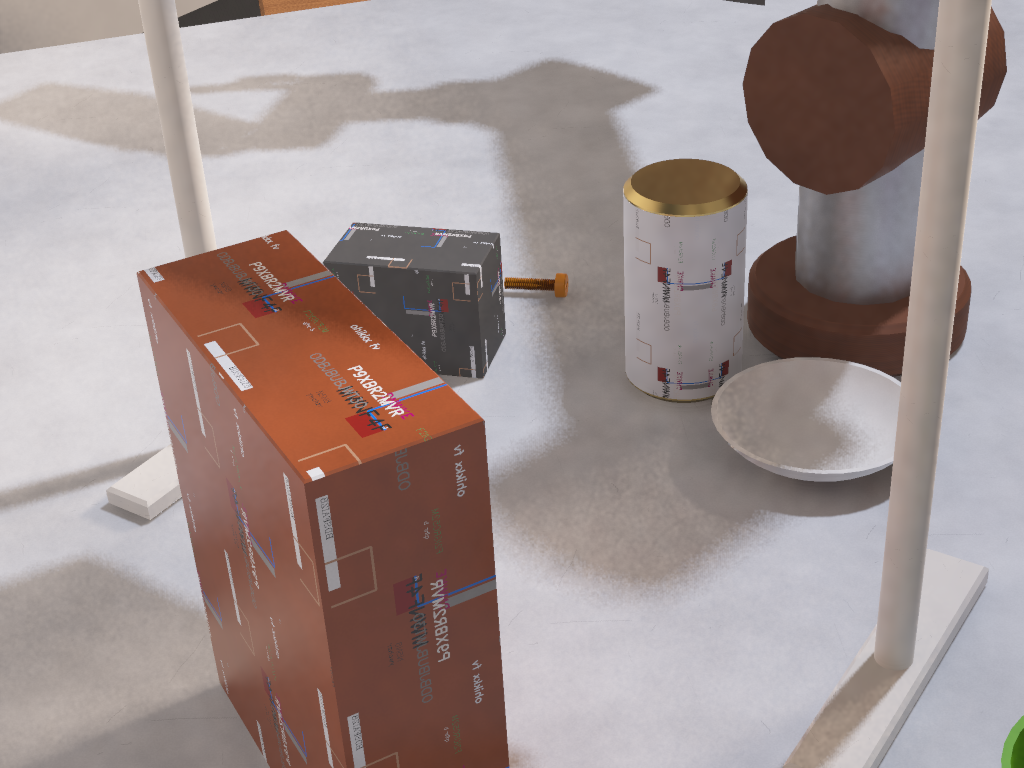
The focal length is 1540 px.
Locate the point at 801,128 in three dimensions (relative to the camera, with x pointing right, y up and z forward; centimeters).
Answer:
(15.4, 13.6, 82.3)

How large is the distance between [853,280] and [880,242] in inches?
1.08

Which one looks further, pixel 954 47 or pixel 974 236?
pixel 974 236

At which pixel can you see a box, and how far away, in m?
[329,515], 0.466 m

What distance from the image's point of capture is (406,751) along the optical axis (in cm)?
53.0

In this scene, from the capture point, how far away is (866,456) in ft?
2.630

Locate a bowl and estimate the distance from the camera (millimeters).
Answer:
[810, 417], 835 millimeters

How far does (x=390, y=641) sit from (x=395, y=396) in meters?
0.081

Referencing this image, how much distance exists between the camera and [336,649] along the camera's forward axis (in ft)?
1.615

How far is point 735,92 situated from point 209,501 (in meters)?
0.772

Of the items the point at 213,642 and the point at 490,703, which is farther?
the point at 213,642

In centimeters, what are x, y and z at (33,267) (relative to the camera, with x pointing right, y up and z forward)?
(-32.3, 7.9, 104.1)

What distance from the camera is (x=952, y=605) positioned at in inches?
27.11

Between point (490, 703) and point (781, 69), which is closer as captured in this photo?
point (490, 703)

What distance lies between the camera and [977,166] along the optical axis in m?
1.101

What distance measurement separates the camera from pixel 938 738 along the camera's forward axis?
2.091ft

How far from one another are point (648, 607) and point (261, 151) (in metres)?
0.608

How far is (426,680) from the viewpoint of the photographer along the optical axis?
0.519 metres

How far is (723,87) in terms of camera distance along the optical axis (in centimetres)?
125.2
